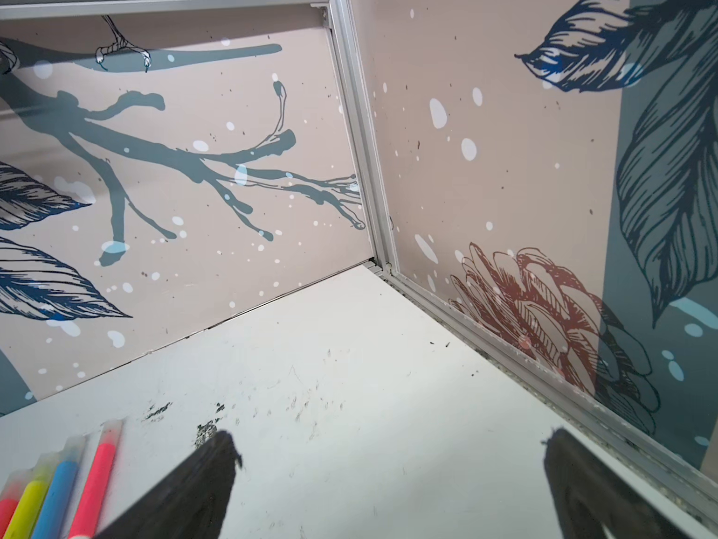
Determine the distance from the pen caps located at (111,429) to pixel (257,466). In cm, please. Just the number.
18.7
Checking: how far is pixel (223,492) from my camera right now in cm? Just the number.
9.4
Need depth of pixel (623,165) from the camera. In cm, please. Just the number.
20.1
